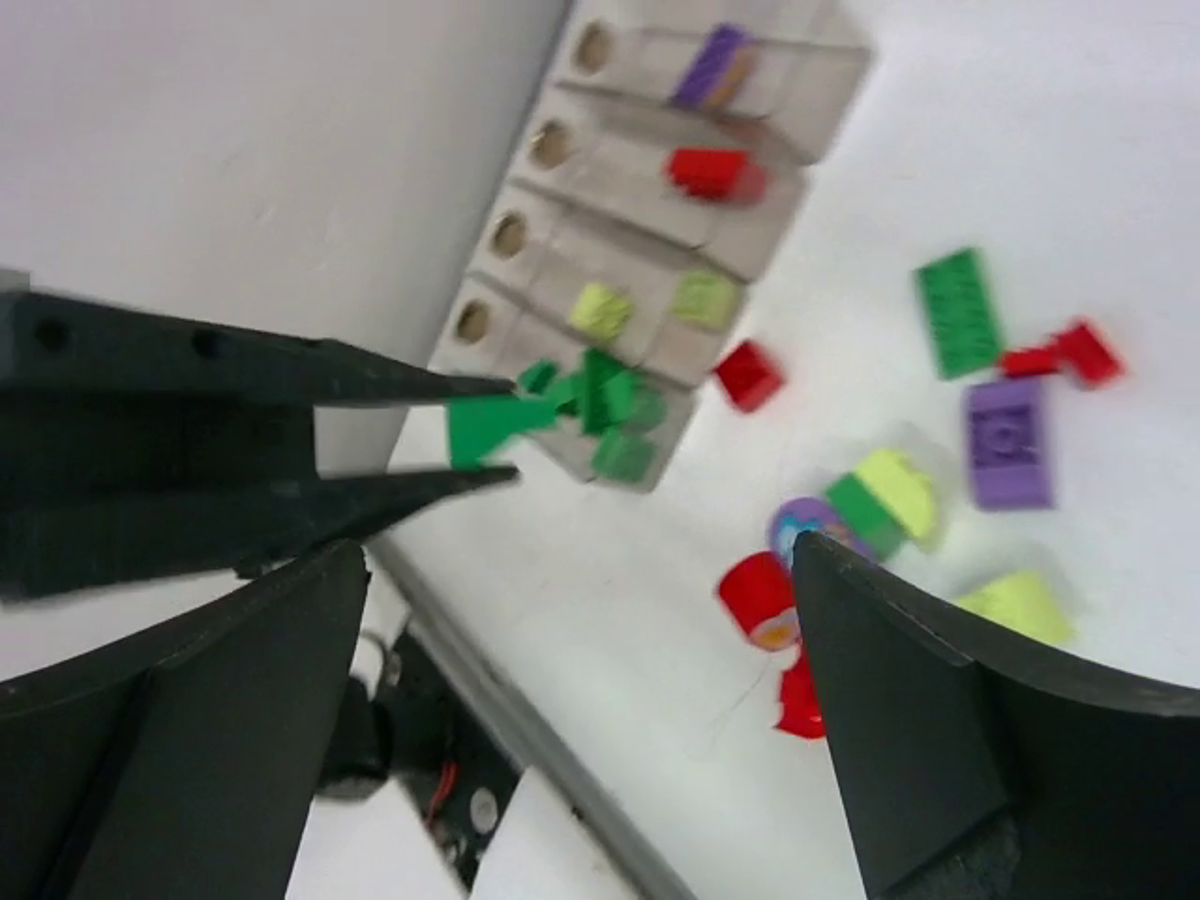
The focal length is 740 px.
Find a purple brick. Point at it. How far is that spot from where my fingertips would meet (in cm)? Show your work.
Where the fingertips would meet: pixel (577, 551), depth ≈ 14.9 cm
Purple brick: pixel (1005, 430), depth ≈ 33.9 cm
Forward = object depth − fingertip depth = 33.9 − 14.9 = 19.0 cm
Right of the fingertips ≈ 19.0 cm
Down from the fingertips ≈ -3.1 cm
Distance = √(forward² + right² + down²) = √(19.0² + 19.0² + (-3.1)²) = 27.0 cm
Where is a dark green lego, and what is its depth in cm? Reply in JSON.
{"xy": [968, 345], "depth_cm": 36.7}
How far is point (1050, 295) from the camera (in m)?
0.352
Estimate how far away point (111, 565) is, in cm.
17.1
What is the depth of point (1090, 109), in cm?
35.4
